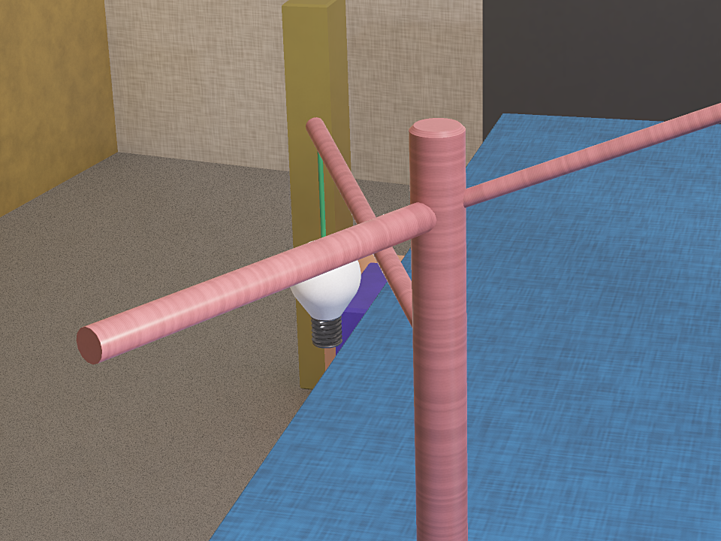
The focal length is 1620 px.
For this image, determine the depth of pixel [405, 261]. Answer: 1.54 metres
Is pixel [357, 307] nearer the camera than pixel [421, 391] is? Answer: No
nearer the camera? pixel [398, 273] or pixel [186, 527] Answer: Pixel [398, 273]
